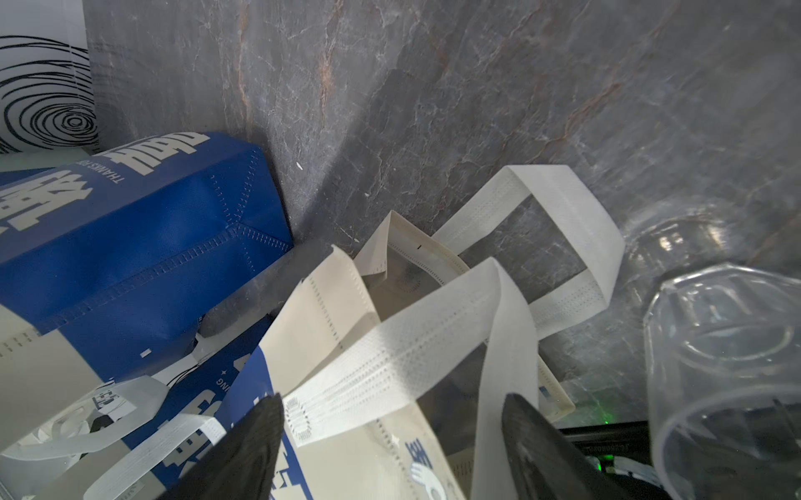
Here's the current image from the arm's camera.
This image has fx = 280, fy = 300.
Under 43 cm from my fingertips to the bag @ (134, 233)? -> yep
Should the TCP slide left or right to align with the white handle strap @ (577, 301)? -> right
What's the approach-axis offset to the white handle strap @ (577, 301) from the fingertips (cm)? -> 9.5 cm
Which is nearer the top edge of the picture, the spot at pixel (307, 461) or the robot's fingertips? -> the robot's fingertips
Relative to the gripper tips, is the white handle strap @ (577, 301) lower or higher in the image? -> higher
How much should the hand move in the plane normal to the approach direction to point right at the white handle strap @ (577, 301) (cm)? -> 12.5 cm to the right and 2.8 cm down
